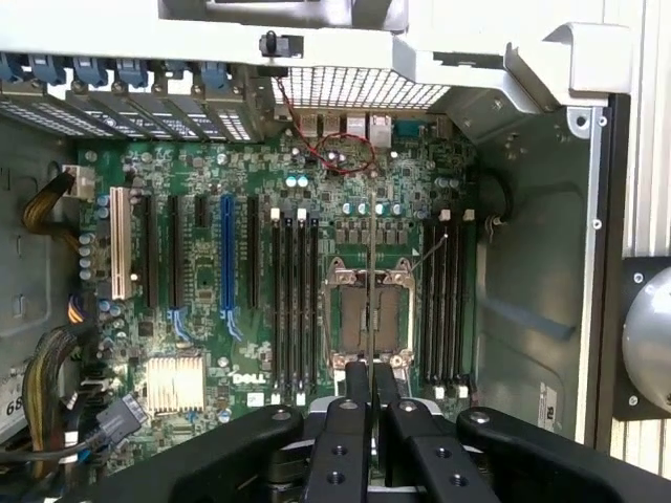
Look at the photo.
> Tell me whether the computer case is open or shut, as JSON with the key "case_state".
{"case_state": "open"}
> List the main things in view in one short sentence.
There is a green circuit board, a processor socket, long black slots, a blue slot, a finned heatsink, bundled cables, a thin red wire, a metal case and a black gripper.
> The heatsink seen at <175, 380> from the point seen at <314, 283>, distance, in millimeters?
136 mm
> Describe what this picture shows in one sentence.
A black robotic gripper reaches over a green Dell motherboard mounted inside a metal computer case, with slots, a processor socket and cables visible.
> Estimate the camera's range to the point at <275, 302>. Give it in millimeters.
337 mm
